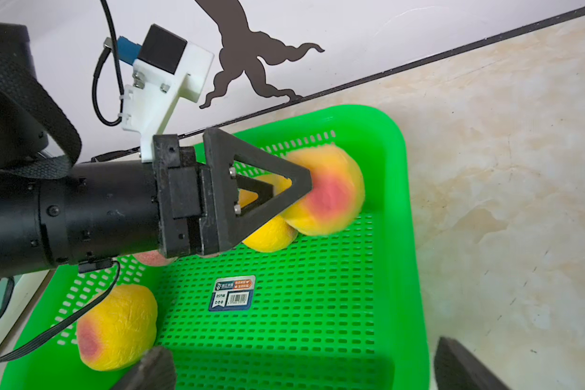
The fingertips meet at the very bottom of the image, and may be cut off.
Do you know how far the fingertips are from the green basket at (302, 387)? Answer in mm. 212
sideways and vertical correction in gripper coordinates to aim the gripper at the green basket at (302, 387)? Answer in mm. 2 to the left and 182 down
